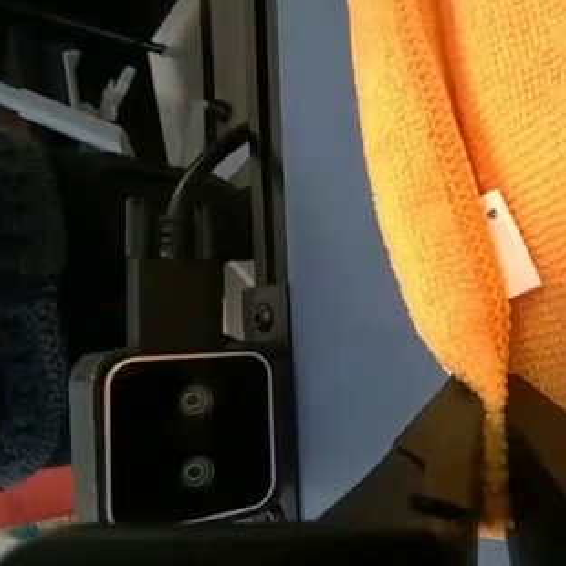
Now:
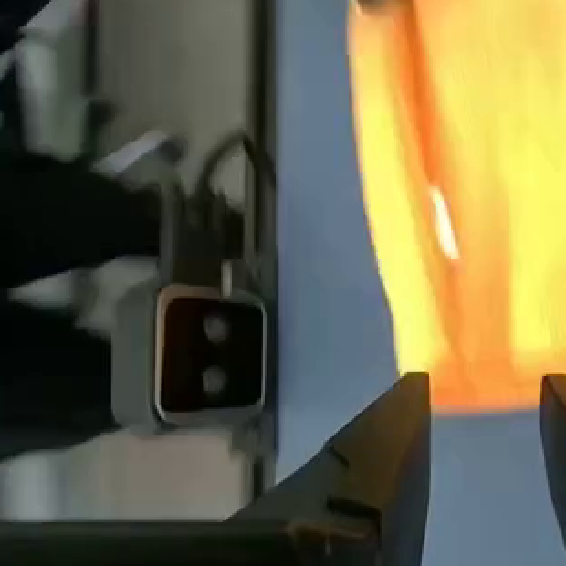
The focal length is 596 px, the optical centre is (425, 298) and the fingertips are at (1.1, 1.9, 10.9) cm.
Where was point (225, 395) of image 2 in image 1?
[214, 490]
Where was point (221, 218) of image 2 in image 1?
[211, 242]
